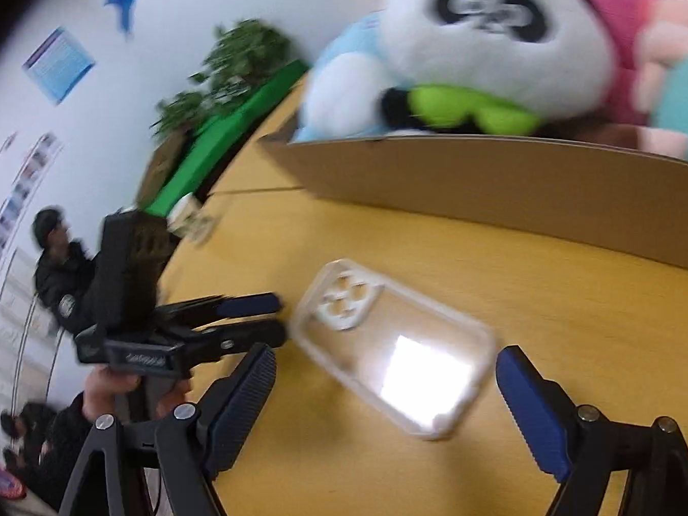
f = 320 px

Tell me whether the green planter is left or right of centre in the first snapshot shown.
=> left
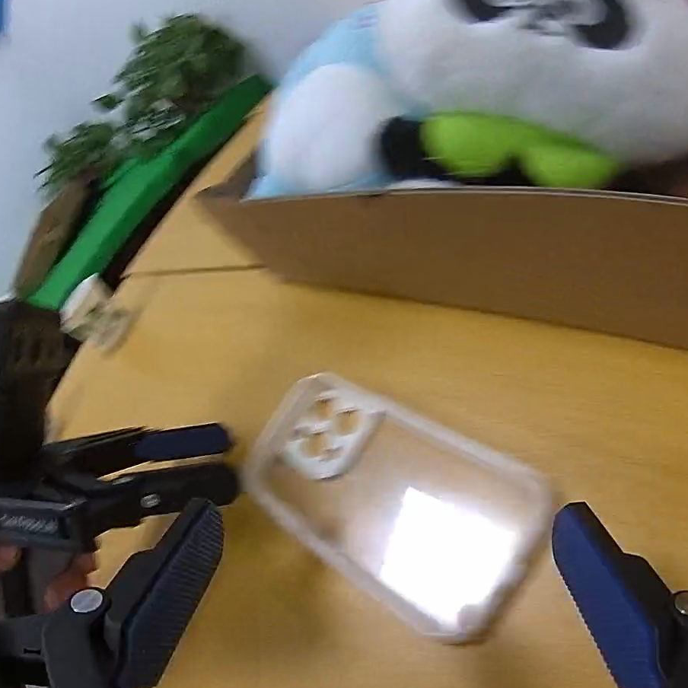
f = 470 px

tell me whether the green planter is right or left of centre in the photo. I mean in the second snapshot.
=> left
